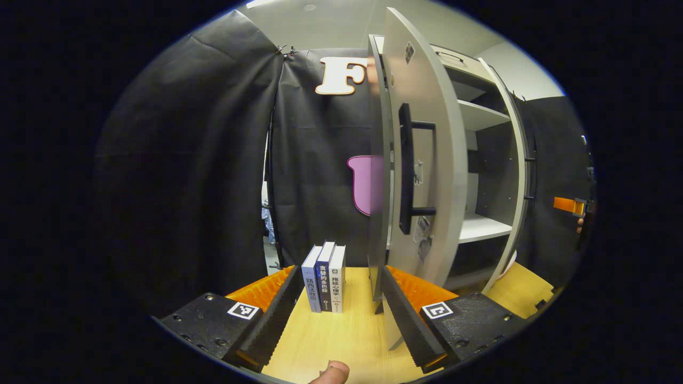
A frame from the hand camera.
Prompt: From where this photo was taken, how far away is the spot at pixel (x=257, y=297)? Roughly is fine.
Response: Close to 0.08 meters.

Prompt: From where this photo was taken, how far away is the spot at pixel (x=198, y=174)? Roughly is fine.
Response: Close to 0.38 meters.

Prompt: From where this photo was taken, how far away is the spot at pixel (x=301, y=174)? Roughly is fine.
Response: Close to 0.69 meters.

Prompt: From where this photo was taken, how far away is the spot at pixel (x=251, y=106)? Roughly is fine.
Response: Close to 0.52 meters.

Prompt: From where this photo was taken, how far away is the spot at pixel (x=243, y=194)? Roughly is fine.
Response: Close to 0.55 meters.

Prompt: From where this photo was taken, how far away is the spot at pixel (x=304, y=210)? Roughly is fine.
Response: Close to 0.71 meters.

